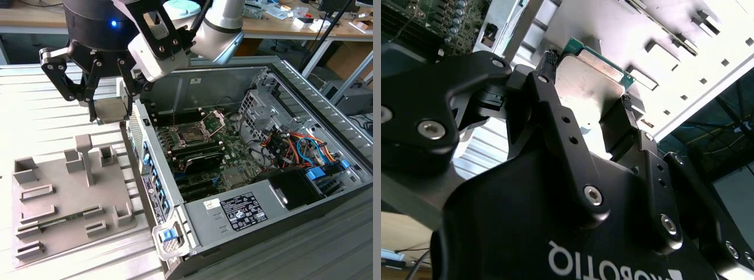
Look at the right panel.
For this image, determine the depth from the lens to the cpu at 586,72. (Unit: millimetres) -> 145 mm or so.
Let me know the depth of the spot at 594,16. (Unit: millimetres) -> 324 mm from the camera.
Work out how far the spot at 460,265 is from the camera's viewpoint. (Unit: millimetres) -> 50 mm or so.
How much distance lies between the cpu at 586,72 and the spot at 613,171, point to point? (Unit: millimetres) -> It's about 74 mm.
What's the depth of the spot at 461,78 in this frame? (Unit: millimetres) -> Approximately 87 mm.
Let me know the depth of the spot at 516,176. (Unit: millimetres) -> It's 72 mm away.
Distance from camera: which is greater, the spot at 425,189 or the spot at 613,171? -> The spot at 613,171 is the farther one.
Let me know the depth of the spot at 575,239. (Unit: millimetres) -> It's about 65 mm away.
